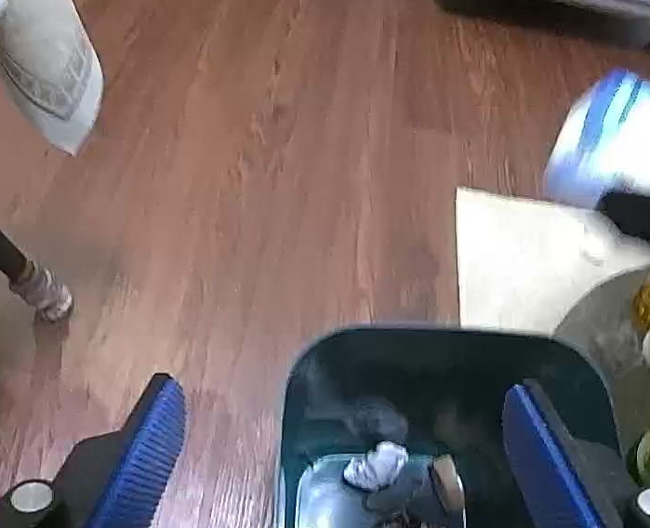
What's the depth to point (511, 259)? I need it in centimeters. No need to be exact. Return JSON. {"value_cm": 75}
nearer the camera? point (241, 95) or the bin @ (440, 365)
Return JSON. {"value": "bin @ (440, 365)"}
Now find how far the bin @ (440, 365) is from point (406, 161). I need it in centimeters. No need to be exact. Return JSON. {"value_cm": 47}
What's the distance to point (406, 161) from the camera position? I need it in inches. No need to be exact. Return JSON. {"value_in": 33}
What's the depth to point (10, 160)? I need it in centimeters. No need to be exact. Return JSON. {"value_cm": 76}
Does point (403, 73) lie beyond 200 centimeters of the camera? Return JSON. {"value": false}
